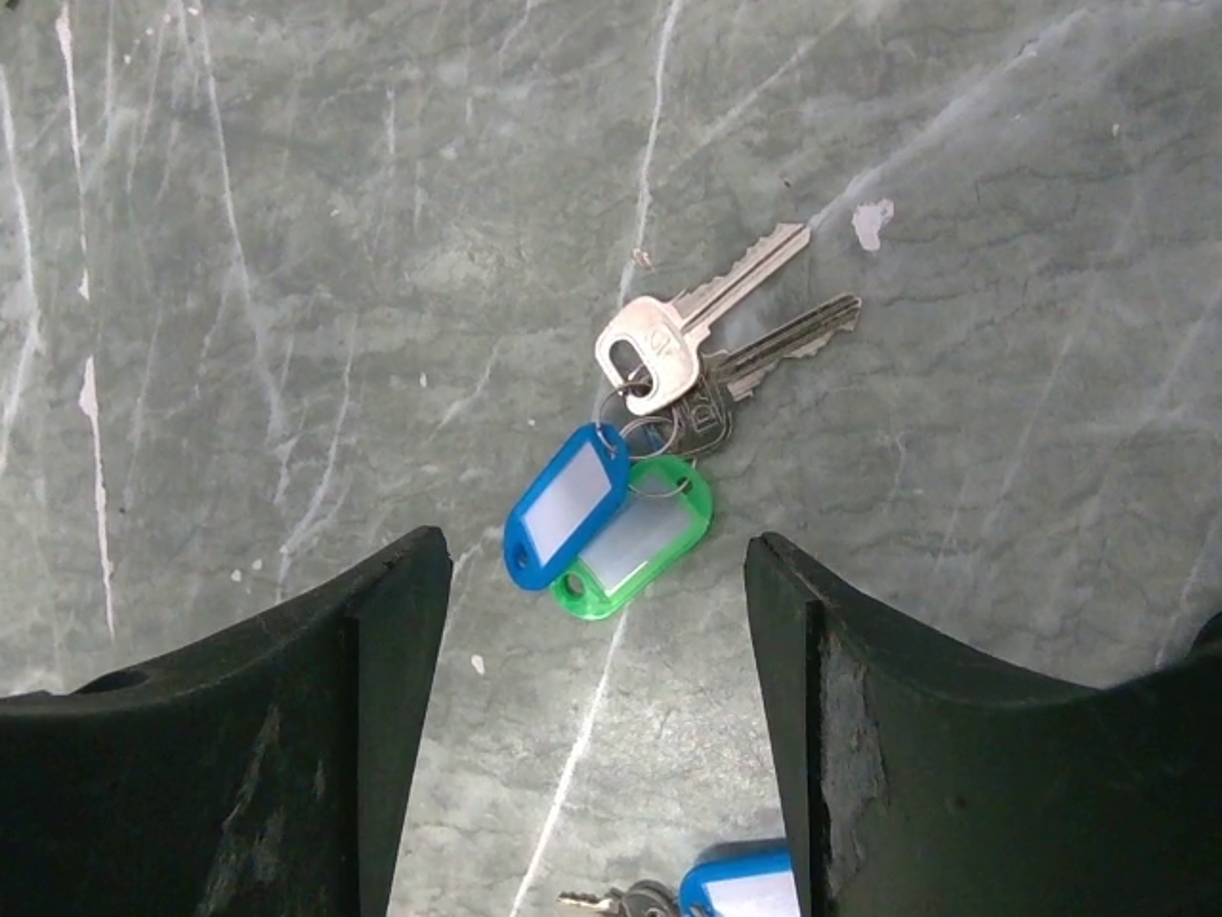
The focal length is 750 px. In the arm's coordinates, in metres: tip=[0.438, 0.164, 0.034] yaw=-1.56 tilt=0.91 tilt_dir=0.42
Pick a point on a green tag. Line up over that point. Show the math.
Green tag: at (640, 541)
Where the gripper would land: (656, 521)
Gap right in the picture ≈ -0.003 m
Gap up in the picture ≈ -0.005 m
Picture right, in the arm's axes = (cos(yaw), sin(yaw)) = (cos(-1.56), sin(-1.56)) = (0.011, -1.000)
Picture up, in the arm's axes = (-sin(yaw), cos(yaw)) = (1.000, 0.011)
Move = gap right * picture right + gap up * picture up = -0.003 * (0.011, -1.000) + (-0.005) * (1.000, 0.011) = (-0.005, 0.003) m
Target = tip + move = (0.438, 0.164) + (-0.005, 0.003) = (0.433, 0.167) m
Distance to move = sqrt((-0.005)^2 + 0.003^2) = 0.006 m
Lined up already (within 0.02 m)? 0.006 < 0.02, so yes
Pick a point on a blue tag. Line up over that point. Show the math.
Blue tag: at (566, 507)
Where the gripper would land: (656, 521)
Gap right in the picture ≈ -0.019 m
Gap up in the picture ≈ 0.003 m
Picture right, in the arm's axes = (cos(yaw), sin(yaw)) = (cos(-1.56), sin(-1.56)) = (0.011, -1.000)
Picture up, in the arm's axes = (-sin(yaw), cos(yaw)) = (1.000, 0.011)
Move = gap right * picture right + gap up * picture up = -0.019 * (0.011, -1.000) + 0.003 * (1.000, 0.011) = (0.003, 0.019) m
Target = tip + move = (0.438, 0.164) + (0.003, 0.019) = (0.441, 0.183) m
Distance to move = sqrt(0.003^2 + 0.019^2) = 0.019 m
Lined up already (within 0.02 m)? 0.019 < 0.02, so yes
